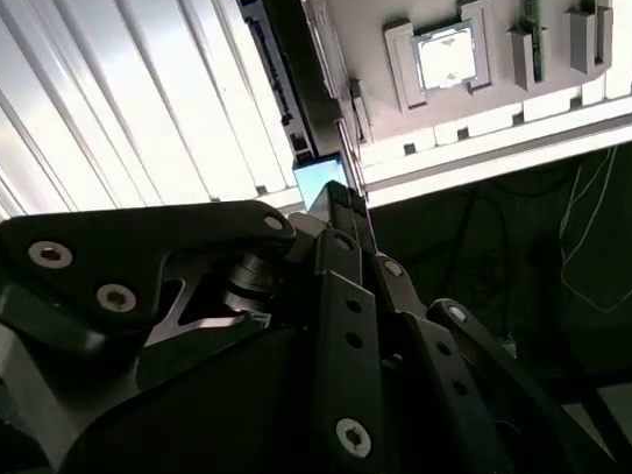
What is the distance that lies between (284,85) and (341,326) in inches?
4.59

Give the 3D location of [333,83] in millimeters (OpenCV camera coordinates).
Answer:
(7, -60, 182)

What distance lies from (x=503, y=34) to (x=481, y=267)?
120.1 centimetres

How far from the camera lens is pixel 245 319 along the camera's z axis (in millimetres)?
110

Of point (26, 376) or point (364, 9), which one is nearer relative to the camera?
point (26, 376)

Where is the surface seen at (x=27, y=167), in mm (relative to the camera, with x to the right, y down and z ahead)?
(-231, -56, 363)

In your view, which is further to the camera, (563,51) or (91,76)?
(91,76)

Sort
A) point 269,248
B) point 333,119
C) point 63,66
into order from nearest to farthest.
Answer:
point 269,248 < point 333,119 < point 63,66

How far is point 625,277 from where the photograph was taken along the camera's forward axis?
1.450 m

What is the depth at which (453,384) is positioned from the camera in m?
0.086

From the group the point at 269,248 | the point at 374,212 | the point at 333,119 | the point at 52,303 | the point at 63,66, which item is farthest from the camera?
the point at 374,212

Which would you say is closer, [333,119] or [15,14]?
[333,119]

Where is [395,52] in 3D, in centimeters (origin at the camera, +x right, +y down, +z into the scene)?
(5.0, -11.7, 29.6)

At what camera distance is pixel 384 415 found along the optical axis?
0.072 metres

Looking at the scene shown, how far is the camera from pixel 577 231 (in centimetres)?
135.8

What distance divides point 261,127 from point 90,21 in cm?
13.3

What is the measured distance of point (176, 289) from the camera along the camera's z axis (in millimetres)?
97

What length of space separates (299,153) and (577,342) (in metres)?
1.715

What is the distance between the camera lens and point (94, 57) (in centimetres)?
31.9

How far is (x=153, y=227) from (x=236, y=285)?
0.088 ft

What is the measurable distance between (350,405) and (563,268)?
155.6 cm

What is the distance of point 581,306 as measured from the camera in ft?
4.933

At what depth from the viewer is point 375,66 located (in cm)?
30.9
